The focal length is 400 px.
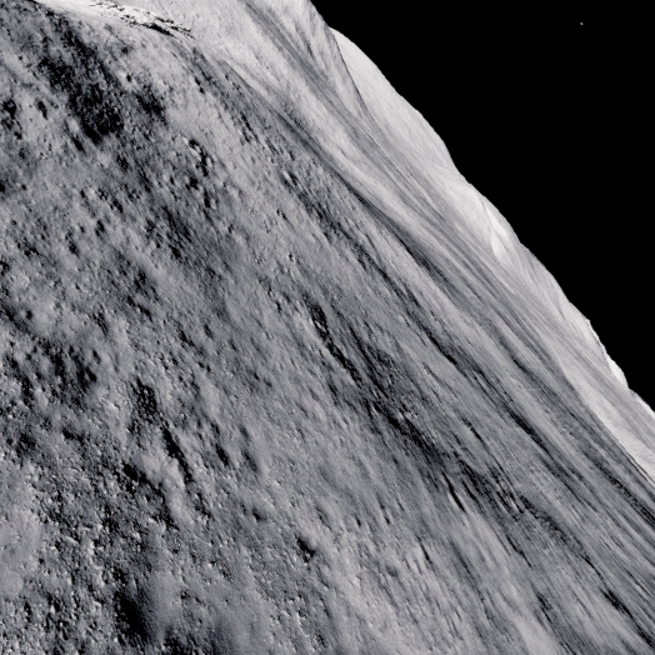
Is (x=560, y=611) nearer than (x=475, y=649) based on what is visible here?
No

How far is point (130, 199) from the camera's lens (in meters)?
13.1

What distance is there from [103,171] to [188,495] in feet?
36.3

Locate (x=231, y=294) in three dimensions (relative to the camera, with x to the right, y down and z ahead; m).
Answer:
(-3.45, -1.22, 14.08)

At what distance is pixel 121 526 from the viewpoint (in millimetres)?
6648

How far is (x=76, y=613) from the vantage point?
5518 mm

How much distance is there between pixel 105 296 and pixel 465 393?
73.7 feet

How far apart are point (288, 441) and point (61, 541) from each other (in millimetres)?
5835

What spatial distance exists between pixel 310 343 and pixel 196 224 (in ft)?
21.3

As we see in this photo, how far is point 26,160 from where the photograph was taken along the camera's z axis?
10.6 metres

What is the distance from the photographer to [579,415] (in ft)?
210

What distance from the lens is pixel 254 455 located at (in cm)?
979

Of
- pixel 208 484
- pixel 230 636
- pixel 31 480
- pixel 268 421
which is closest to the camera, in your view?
pixel 31 480

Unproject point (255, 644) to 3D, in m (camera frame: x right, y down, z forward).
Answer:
(-1.23, 5.29, 7.03)

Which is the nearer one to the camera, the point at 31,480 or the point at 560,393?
the point at 31,480

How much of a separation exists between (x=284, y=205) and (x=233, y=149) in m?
4.75

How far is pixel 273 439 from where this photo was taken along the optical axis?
1065 cm

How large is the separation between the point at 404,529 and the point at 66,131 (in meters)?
16.6

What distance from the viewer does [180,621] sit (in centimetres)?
640

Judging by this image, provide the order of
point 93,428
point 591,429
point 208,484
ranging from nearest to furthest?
point 93,428, point 208,484, point 591,429

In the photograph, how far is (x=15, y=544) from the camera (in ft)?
18.0

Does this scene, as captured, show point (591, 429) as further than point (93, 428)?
Yes

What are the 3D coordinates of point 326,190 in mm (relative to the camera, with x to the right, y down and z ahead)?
(-126, -12640, 35952)
